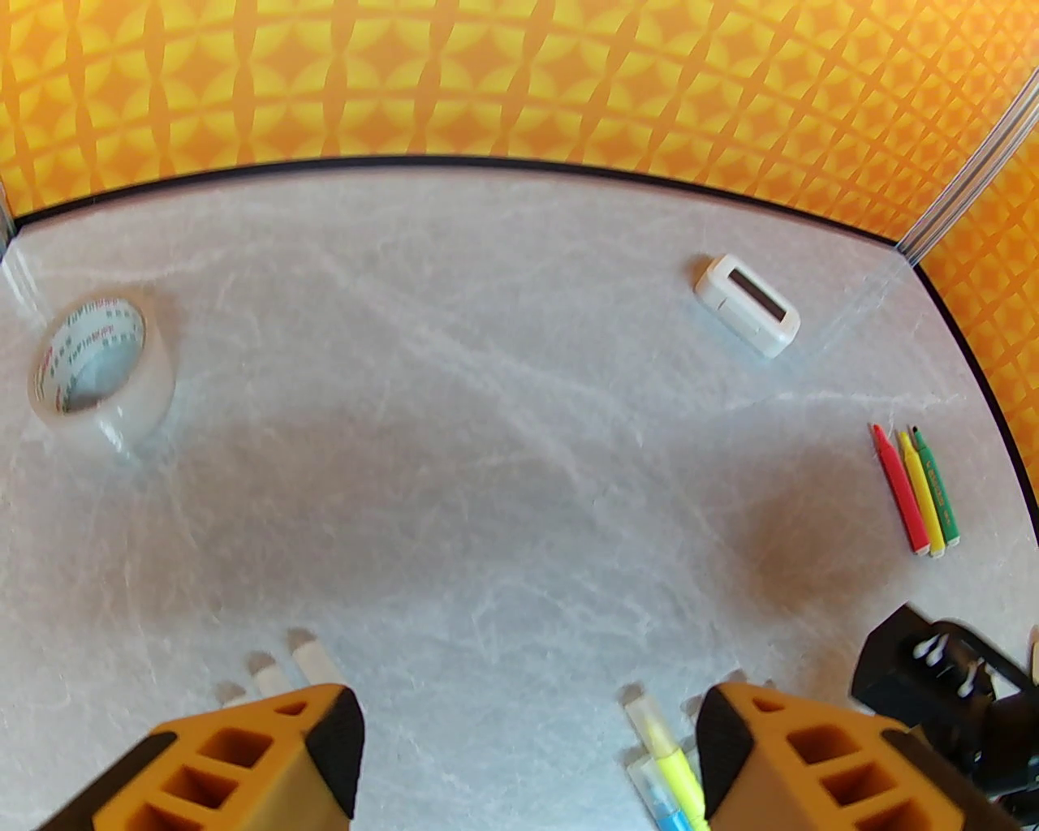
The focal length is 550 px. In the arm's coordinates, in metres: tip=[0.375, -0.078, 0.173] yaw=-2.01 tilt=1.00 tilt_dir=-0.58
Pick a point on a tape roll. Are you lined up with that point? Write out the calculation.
Tape roll: at (99, 370)
Spot straight below the gripper: (415, 703)
Error right in the image ~ -0.220 m
Error up in the image ~ 0.164 m
Image right, in the arm's axes = (cos(yaw), sin(yaw)) = (cos(-2.01), sin(-2.01)) = (-0.425, -0.905)
Image up, in the arm's axes = (-sin(yaw), cos(yaw)) = (0.905, -0.425)
Move = error right * image right + error up * image up = -0.220 * (-0.425, -0.905) + 0.164 * (0.905, -0.425) = (0.242, 0.129) m
Target = tip + move = (0.375, -0.078) + (0.242, 0.129) = (0.617, 0.051) m
Distance to move = sqrt(0.242**2 + 0.129**2) = 0.274 m
Lined up (within 0.02 m)? 0.274 >= 0.02, so no
